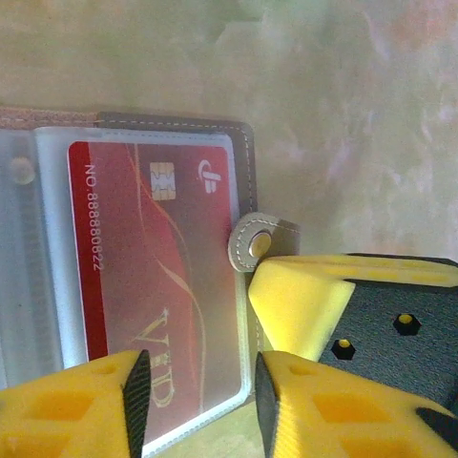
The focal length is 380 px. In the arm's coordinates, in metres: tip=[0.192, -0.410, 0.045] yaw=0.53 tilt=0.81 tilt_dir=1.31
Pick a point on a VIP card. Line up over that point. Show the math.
VIP card: pixel (151, 286)
Where the gripper would land: (158, 328)
Error right in the picture: about -0.003 m
Error up in the picture: about 0.013 m
Picture right, in the arm's axes = (cos(yaw), sin(yaw)) = (cos(0.53), sin(0.53)) = (0.863, 0.506)
Picture up, in the arm's axes = (-sin(yaw), cos(yaw)) = (-0.506, 0.863)
Move = error right * picture right + error up * picture up = -0.003 * (0.863, 0.506) + 0.013 * (-0.506, 0.863) = (-0.009, 0.010) m
Target = tip + move = (0.192, -0.410) + (-0.009, 0.010) = (0.183, -0.400) m
Distance to move = sqrt((-0.009)^2 + 0.010^2) = 0.013 m
Lined up before the move (within 0.02 m)? 0.013 < 0.02, so yes
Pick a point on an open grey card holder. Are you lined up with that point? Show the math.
Open grey card holder: pixel (241, 157)
Where the gripper would land: (158, 328)
Error right in the picture: about 0.037 m
Error up in the picture: about 0.058 m
Picture right, in the arm's axes = (cos(yaw), sin(yaw)) = (cos(0.53), sin(0.53)) = (0.863, 0.506)
Picture up, in the arm's axes = (-sin(yaw), cos(yaw)) = (-0.506, 0.863)
Move = error right * picture right + error up * picture up = 0.037 * (0.863, 0.506) + 0.058 * (-0.506, 0.863) = (0.003, 0.069) m
Target = tip + move = (0.192, -0.410) + (0.003, 0.069) = (0.195, -0.341) m
Distance to move = sqrt(0.003^2 + 0.069^2) = 0.069 m
Lined up (within 0.02 m)? 0.069 >= 0.02, so no
